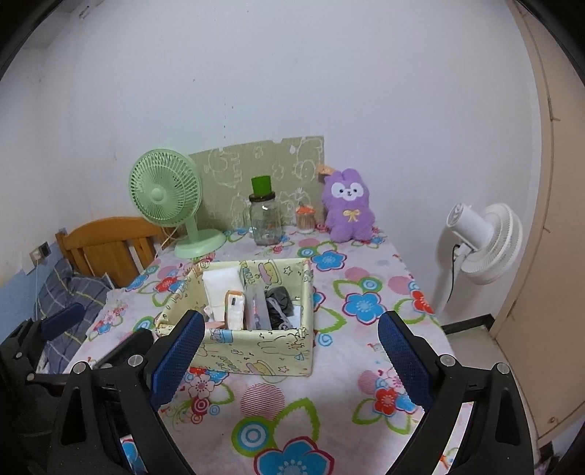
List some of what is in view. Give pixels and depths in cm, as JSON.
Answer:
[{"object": "pale yellow fabric basket", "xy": [256, 353], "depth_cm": 24.2}, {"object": "white pack", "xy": [221, 285], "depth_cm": 34.1}, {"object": "white floor fan", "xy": [482, 241], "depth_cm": 50.9}]

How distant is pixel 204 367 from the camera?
271 millimetres

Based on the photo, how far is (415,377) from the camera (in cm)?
6.7

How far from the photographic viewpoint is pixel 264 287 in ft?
1.21

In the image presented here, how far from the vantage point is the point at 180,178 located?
1.522 ft

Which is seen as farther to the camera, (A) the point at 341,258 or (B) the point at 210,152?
(B) the point at 210,152

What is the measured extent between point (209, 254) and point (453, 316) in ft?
3.93

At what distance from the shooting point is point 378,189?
662 millimetres

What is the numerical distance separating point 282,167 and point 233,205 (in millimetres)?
202

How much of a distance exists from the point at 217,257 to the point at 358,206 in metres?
0.40

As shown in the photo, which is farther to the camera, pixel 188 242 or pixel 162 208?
pixel 188 242

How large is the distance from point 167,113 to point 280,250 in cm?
59.8

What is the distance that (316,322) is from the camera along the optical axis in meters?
0.35

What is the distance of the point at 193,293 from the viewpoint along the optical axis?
33.3 centimetres

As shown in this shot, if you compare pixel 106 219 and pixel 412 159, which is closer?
pixel 412 159

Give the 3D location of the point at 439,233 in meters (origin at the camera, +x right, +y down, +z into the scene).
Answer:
(0.559, -0.064, 0.713)

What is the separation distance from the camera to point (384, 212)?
697 mm

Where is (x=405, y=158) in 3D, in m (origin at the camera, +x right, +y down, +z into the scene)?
(0.364, -0.290, 0.607)
